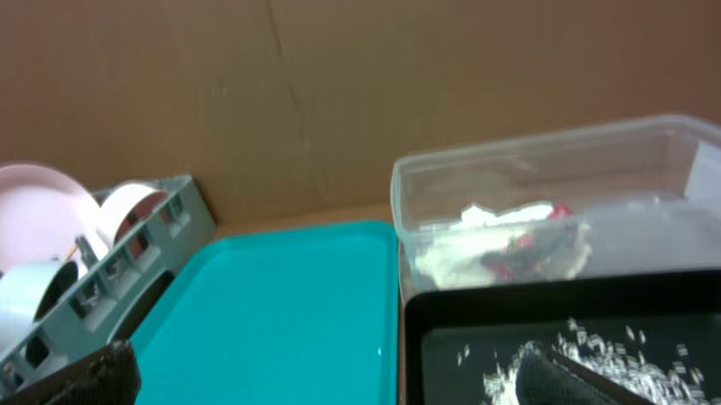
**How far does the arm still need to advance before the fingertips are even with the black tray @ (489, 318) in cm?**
22.3

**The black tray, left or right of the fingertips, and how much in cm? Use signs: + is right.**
14.9

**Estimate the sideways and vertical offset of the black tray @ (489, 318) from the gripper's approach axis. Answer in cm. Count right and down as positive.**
(14.9, 16.5)

